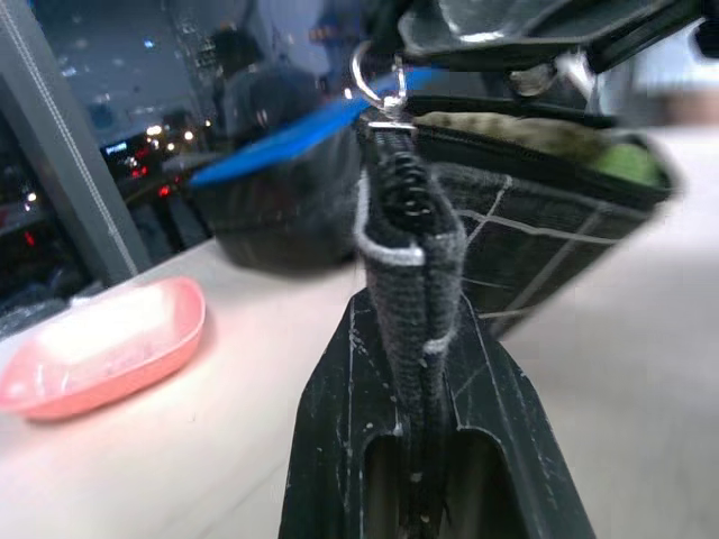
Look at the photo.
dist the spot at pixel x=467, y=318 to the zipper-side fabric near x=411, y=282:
2 cm
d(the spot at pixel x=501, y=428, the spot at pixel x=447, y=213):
3 cm
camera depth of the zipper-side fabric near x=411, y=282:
5 cm
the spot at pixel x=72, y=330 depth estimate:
39 cm
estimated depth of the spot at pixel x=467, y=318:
7 cm
